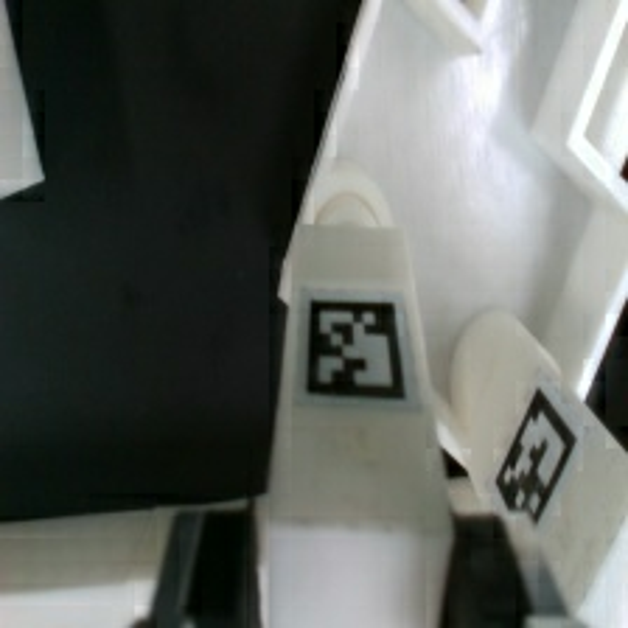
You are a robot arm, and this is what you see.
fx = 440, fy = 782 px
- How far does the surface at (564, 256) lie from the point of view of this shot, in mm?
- 172 millimetres
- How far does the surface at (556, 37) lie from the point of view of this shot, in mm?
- 160 millimetres
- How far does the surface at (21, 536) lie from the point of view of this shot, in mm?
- 179 millimetres
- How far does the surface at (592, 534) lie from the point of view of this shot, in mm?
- 98 millimetres
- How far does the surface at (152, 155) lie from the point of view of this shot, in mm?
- 165 millimetres
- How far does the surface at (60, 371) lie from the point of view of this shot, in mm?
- 176 millimetres
